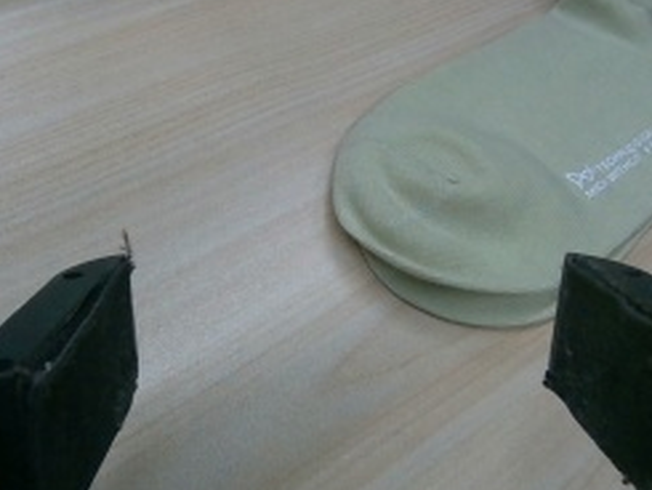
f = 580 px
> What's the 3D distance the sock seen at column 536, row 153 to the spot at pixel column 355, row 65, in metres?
~0.064 m
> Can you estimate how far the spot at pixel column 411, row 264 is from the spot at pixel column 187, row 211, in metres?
~0.059 m
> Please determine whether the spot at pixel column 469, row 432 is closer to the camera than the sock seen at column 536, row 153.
Yes
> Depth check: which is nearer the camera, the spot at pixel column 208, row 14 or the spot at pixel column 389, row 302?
The spot at pixel column 389, row 302
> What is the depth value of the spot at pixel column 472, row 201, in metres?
~0.168 m
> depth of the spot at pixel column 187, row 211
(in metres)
~0.147 m
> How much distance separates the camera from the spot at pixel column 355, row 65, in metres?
~0.188 m
